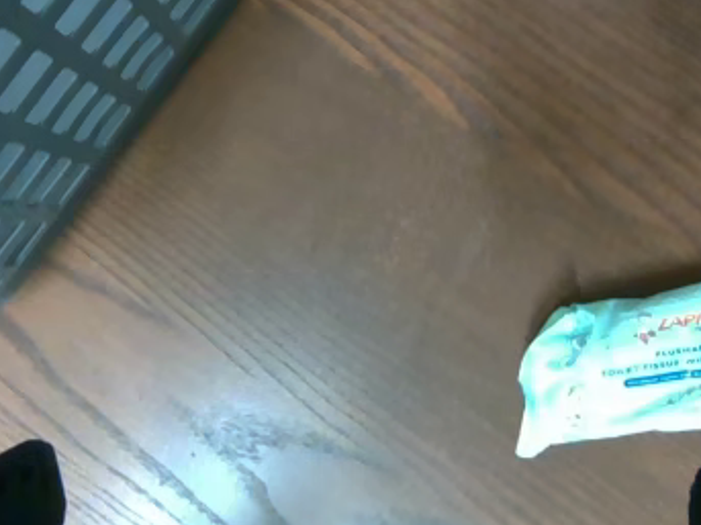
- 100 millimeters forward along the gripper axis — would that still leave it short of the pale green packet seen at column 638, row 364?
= yep
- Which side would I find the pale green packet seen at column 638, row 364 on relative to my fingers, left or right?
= right
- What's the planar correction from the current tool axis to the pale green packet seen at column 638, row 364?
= 131 millimeters to the right, 123 millimeters down
